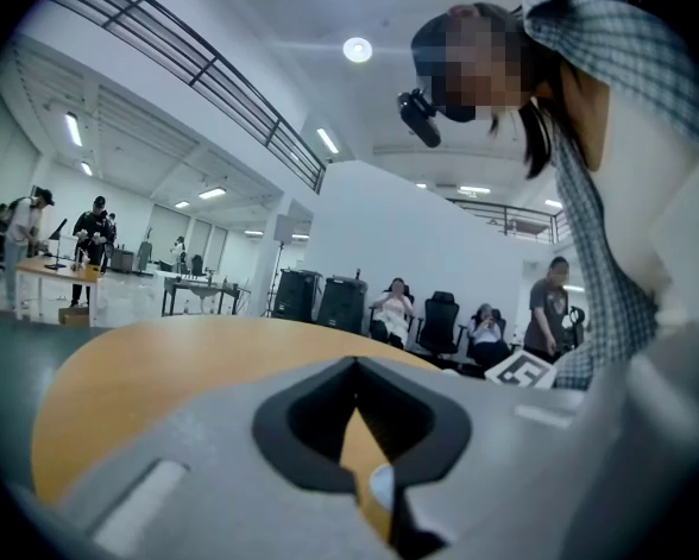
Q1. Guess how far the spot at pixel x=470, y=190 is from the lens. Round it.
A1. approx. 524 centimetres

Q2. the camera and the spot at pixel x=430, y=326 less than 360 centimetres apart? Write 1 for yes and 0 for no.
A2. 1

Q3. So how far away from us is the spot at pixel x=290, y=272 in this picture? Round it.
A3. approx. 254 centimetres

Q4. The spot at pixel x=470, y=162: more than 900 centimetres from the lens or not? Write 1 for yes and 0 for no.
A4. 0

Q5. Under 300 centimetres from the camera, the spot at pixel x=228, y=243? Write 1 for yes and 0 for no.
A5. 0

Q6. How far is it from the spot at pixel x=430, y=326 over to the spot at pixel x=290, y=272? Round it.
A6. approx. 210 centimetres

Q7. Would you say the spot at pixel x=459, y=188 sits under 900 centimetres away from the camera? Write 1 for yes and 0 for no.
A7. 1

